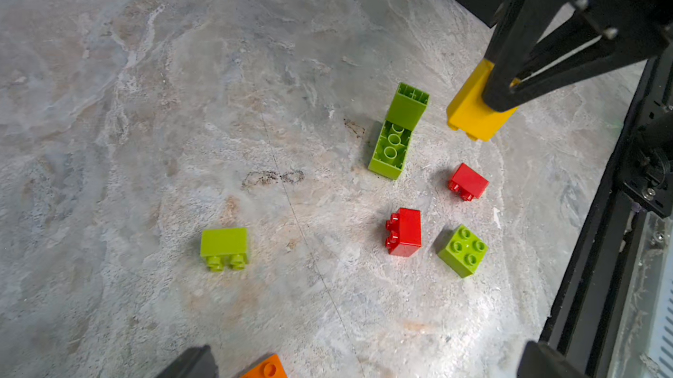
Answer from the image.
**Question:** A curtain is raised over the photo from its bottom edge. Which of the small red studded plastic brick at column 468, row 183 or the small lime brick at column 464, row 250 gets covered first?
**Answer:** the small lime brick

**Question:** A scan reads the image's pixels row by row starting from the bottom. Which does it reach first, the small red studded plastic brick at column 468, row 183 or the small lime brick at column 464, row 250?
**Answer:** the small lime brick

